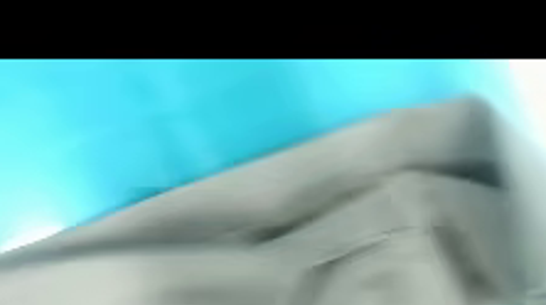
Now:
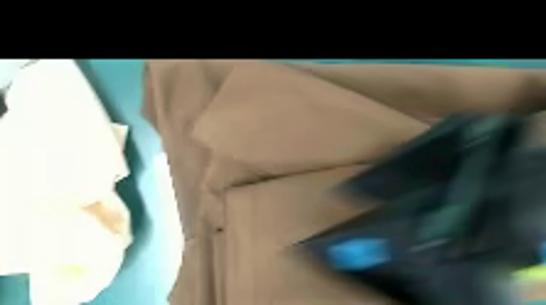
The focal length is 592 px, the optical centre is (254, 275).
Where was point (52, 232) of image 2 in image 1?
out of view
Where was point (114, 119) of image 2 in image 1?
out of view
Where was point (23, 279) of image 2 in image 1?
out of view
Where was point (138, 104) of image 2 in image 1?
out of view
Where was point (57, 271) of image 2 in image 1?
out of view
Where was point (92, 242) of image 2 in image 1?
out of view
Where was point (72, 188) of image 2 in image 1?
out of view
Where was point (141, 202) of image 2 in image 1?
out of view
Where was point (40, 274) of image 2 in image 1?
out of view
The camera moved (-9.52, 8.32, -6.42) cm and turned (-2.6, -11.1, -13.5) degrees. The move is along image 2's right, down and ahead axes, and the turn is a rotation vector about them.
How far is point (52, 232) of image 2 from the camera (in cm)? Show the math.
Match in image 1: out of view, so can't triangulate
Depth ~ 42.0 cm
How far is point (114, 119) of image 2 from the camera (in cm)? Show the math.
Match in image 1: out of view, so can't triangulate
Depth ~ 45.8 cm
